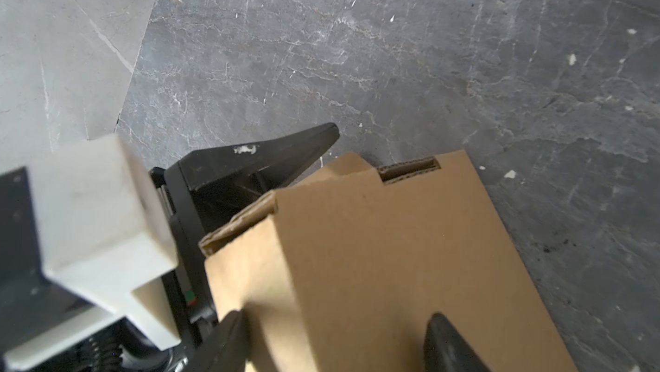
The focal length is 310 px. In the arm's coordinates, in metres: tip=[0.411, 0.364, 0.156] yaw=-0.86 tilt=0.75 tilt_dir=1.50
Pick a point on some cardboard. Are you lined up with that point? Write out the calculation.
Cardboard: pixel (367, 248)
Going straight down, the gripper lands at: (334, 326)
Gap right in the image: about 0.007 m
Gap up in the image: about 0.020 m
Image right, in the arm's axes = (cos(yaw), sin(yaw)) = (cos(-0.86), sin(-0.86)) = (0.652, -0.758)
Image up, in the arm's axes = (-sin(yaw), cos(yaw)) = (0.758, 0.652)
Move = gap right * image right + gap up * image up = 0.007 * (0.652, -0.758) + 0.020 * (0.758, 0.652) = (0.020, 0.008) m
New position = tip + move = (0.411, 0.364) + (0.020, 0.008) = (0.431, 0.372) m
Length of the move = sqrt(0.020^2 + 0.008^2) = 0.022 m
Lined up (within 0.02 m)? 0.022 >= 0.02, so no
